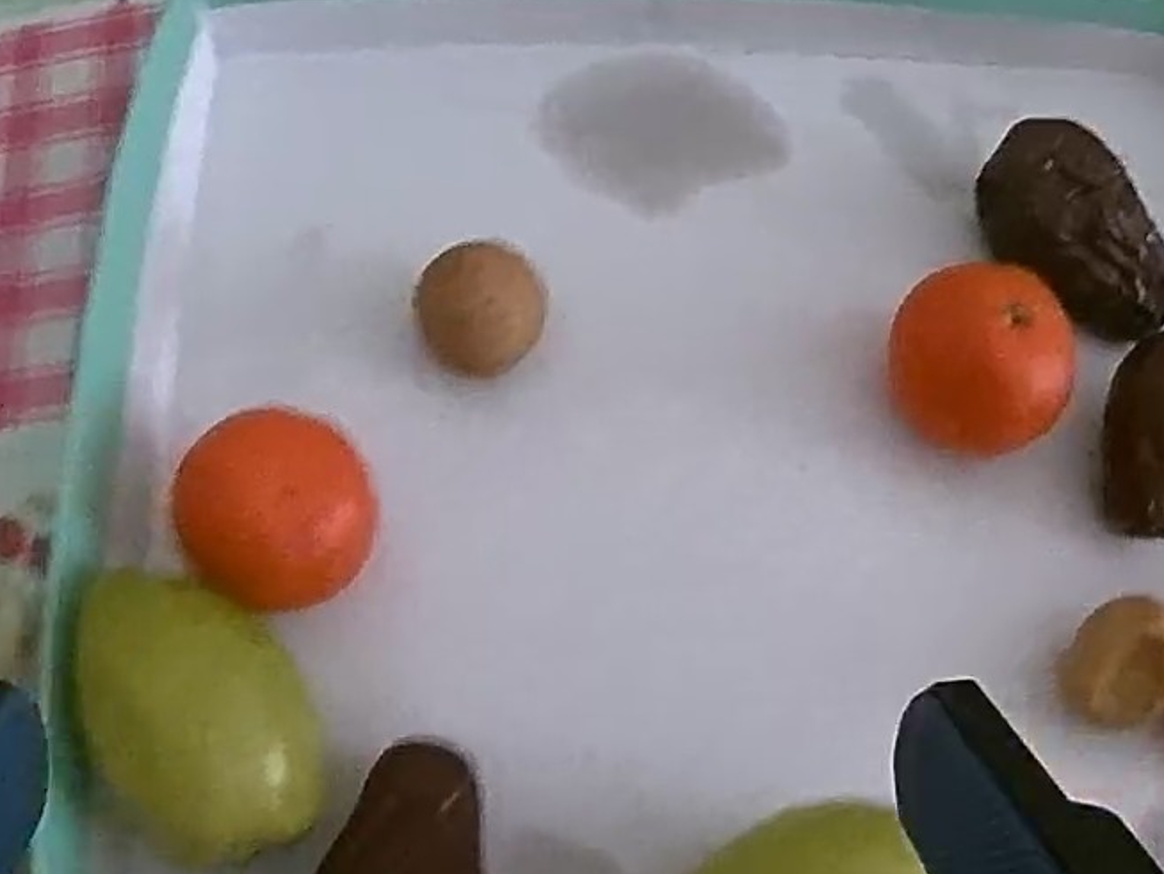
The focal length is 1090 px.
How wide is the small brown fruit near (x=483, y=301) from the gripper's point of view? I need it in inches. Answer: around 1.0 in
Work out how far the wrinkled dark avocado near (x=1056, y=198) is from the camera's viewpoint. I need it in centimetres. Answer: around 20.5 cm
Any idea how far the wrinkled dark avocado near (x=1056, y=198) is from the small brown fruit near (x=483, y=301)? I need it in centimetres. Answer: around 12.5 cm
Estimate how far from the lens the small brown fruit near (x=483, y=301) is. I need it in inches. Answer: around 7.9 in
